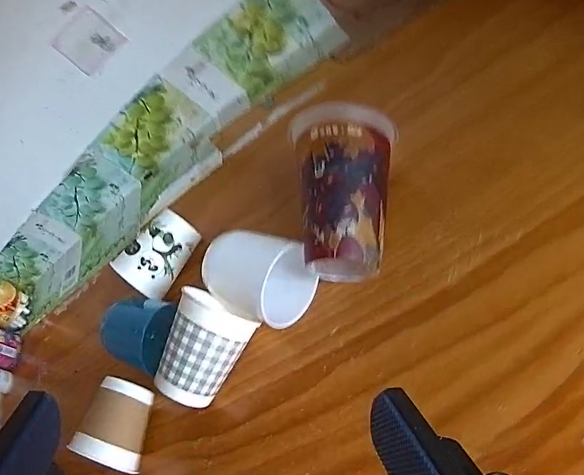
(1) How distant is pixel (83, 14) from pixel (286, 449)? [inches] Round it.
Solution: 20 in
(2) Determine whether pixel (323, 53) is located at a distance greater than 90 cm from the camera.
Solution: No
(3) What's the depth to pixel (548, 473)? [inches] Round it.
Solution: 8 in
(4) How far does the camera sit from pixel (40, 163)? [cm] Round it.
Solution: 55 cm
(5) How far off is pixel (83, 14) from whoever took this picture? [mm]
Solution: 424 mm
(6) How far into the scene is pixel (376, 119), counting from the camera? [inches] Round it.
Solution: 13 in
